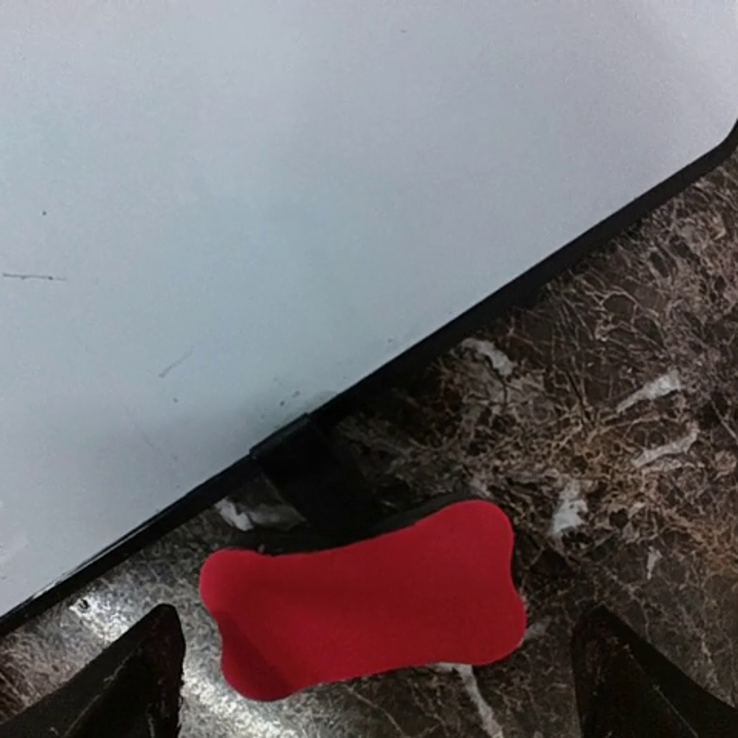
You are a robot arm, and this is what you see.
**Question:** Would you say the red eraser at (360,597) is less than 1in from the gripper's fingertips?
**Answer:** Yes

